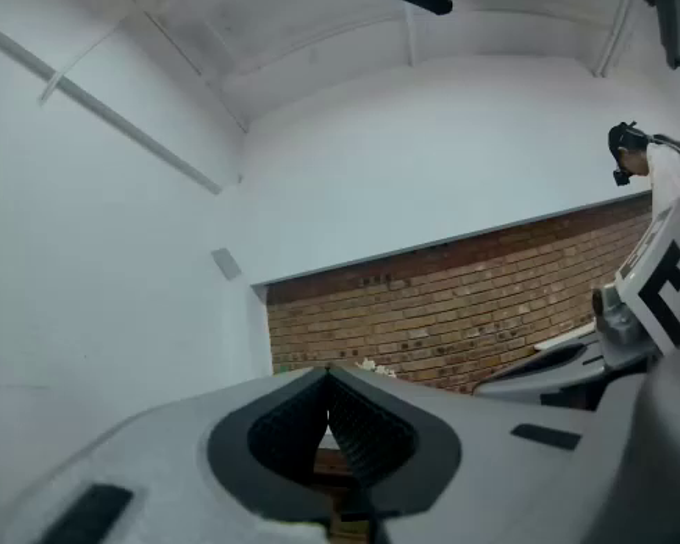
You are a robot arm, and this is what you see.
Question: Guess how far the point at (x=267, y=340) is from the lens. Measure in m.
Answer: 1.35 m

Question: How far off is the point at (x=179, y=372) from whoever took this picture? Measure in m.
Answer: 0.82 m

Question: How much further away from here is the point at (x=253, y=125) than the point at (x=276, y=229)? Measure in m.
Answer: 0.39 m

